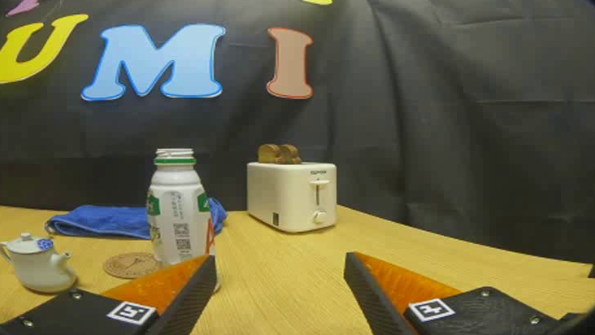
the surface at x=195, y=187 range from camera = 21.4 cm.
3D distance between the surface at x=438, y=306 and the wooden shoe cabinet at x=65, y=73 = Not in view.
bottle pixel = x=177, y=211
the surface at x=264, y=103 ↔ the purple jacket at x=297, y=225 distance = Not in the image.
sensor-to-coaster at x=132, y=264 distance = 24.8 cm.
white toaster position in the image = x=292, y=195
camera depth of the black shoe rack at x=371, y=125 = Can't see any black shoe rack.
camera range gap the surface at x=193, y=106 over the table at x=302, y=320 = 37.3 cm.
